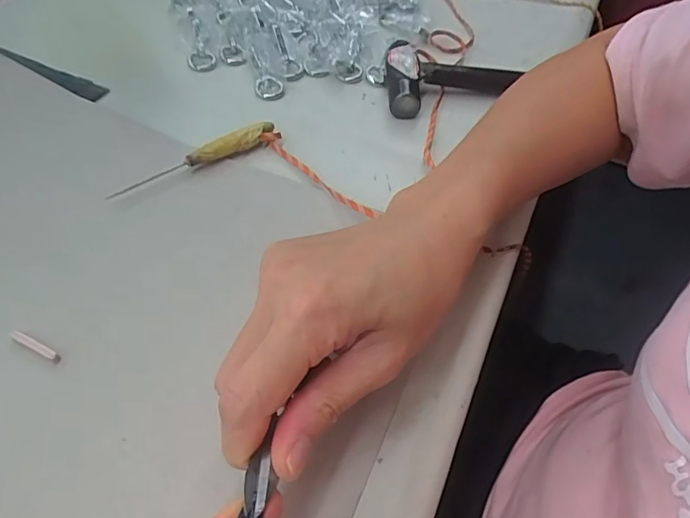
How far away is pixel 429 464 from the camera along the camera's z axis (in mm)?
245

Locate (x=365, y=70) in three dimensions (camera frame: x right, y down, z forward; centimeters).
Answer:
(1.7, -15.7, 42.9)

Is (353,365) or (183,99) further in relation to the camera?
(183,99)

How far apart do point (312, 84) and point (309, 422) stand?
30.9cm

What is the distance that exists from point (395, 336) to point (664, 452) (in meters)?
0.127

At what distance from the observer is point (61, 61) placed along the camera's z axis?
440 mm

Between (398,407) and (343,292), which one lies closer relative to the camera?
(343,292)

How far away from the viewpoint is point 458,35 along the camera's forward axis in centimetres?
47.7

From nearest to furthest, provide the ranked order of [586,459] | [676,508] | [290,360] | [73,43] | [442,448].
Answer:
[290,360], [676,508], [442,448], [586,459], [73,43]

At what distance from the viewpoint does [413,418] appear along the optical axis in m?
0.251

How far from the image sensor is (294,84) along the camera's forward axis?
42.0cm

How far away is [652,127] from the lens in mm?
292

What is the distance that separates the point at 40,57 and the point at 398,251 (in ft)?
1.292

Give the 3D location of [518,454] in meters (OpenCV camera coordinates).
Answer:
(0.122, 0.138, 0.362)

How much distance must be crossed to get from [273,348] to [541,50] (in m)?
0.423

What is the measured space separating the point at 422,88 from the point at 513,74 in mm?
78

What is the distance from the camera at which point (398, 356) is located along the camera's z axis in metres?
0.211

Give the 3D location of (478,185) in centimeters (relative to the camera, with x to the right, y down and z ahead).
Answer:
(6.6, -3.6, 25.5)

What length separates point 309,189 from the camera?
33.9 centimetres

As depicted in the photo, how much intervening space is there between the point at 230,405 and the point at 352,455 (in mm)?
79

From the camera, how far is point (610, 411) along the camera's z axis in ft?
1.116

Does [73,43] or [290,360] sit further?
[73,43]

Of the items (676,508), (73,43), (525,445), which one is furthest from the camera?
(73,43)
